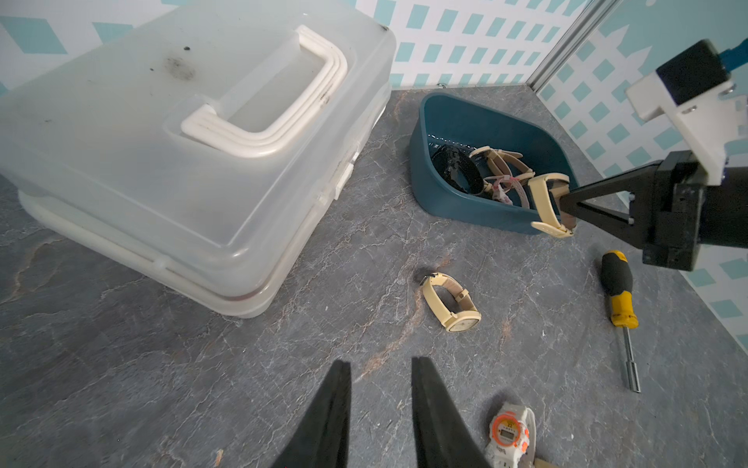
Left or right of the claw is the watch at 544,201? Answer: right
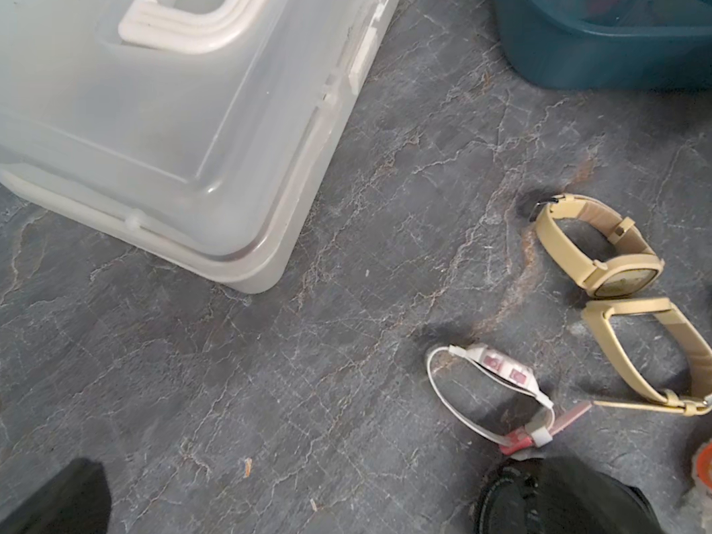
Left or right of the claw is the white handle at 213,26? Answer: left
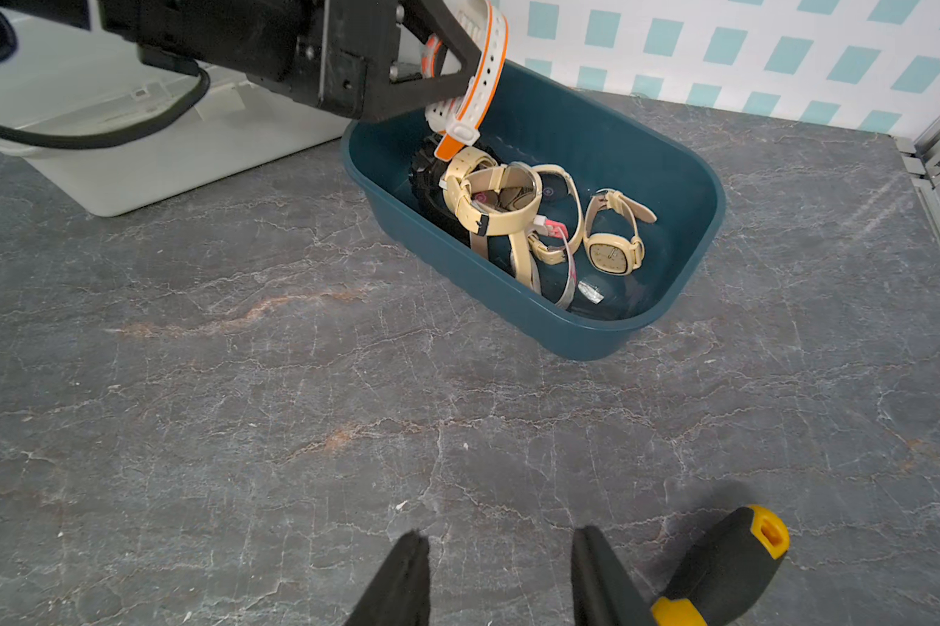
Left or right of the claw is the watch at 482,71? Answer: left
